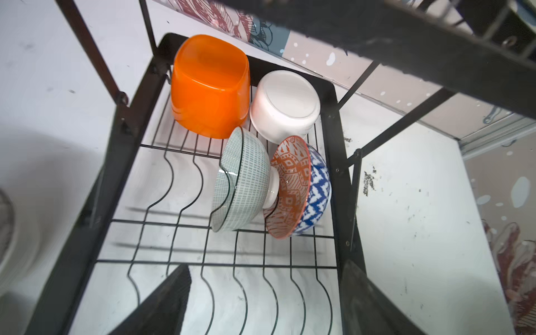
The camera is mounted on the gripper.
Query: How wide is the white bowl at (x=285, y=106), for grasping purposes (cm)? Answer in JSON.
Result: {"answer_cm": 9.4}
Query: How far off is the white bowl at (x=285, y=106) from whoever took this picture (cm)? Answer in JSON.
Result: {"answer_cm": 27.0}
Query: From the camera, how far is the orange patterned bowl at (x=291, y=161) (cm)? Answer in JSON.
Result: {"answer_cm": 23.5}
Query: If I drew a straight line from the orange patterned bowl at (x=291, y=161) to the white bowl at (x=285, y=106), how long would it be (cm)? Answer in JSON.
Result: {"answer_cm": 8.2}
